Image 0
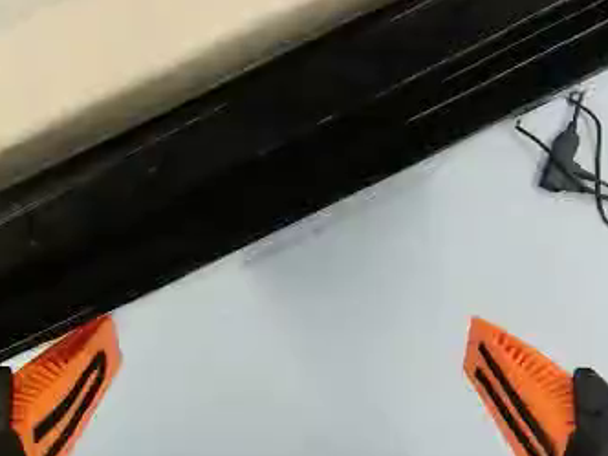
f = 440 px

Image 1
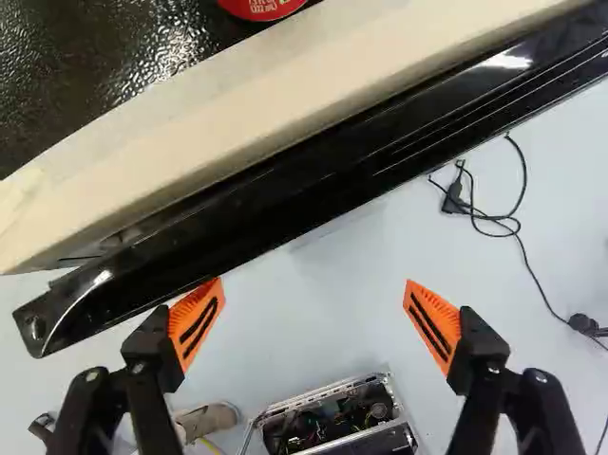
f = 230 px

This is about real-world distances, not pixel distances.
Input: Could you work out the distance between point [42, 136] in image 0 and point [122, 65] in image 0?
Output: 3.1 cm
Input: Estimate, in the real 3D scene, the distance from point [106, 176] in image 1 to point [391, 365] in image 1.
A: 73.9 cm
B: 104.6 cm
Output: B: 104.6 cm
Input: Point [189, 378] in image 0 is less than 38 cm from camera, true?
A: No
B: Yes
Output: A: No
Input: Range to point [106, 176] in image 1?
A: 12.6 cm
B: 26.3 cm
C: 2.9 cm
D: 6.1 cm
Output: A: 12.6 cm
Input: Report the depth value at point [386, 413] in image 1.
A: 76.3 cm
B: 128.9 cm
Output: A: 76.3 cm
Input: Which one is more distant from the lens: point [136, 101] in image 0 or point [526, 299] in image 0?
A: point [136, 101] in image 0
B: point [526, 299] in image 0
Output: B: point [526, 299] in image 0
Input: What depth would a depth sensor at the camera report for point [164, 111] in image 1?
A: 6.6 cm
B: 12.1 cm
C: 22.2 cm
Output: B: 12.1 cm
